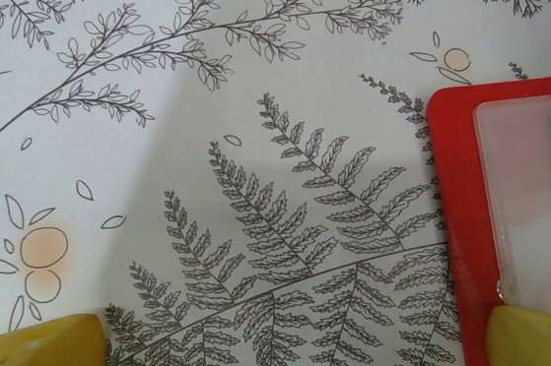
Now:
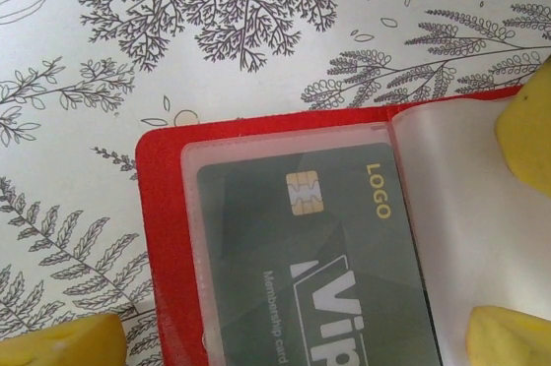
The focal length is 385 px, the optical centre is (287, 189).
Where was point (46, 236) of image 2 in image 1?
[310, 158]
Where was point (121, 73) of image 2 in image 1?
[389, 2]
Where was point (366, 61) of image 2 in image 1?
out of view
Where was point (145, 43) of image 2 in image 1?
out of view
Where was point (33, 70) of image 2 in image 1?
out of view
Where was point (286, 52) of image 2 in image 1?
out of view
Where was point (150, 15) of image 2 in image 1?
out of view
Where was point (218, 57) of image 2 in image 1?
out of view
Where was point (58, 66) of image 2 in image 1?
out of view
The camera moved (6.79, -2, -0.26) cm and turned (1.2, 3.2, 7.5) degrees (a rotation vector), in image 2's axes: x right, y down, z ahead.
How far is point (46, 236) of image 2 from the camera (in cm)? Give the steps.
Same point in image 1: (310, 158)
Lens distortion: small
With the camera's turn undone = (310, 158) rotated by (-1.2, -3.2, -7.5) degrees = (285, 165)
Disparity in x = 285 − 46 = 239 px
Pixels from centre = 285 − 287 = -2 px
Depth = (focal length × move right − pixels from centre × move ahead) ÷ disparity = (385 × 6.79 − (-2) × (-0.26)) ÷ 239 = (2614.15 − 0.52) ÷ 239 = 2613.63 ÷ 239 = 10.9 cm
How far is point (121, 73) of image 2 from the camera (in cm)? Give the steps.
Same point in image 1: (389, 2)
Lens distortion: small
With the camera's turn undone = (389, 2) rotated by (-1.2, -3.2, -7.5) degrees = (341, 4)
Disparity in x = 341 − 121 = 220 px
Pixels from centre = 341 − 287 = 54 px
Depth = (focal length × move right − pixels from centre × move ahead) ÷ disparity = (385 × 6.79 − 54 × (-0.26)) ÷ 220 = (2614.15 − (-14.04)) ÷ 220 = 2628.19 ÷ 220 = 11.9 cm
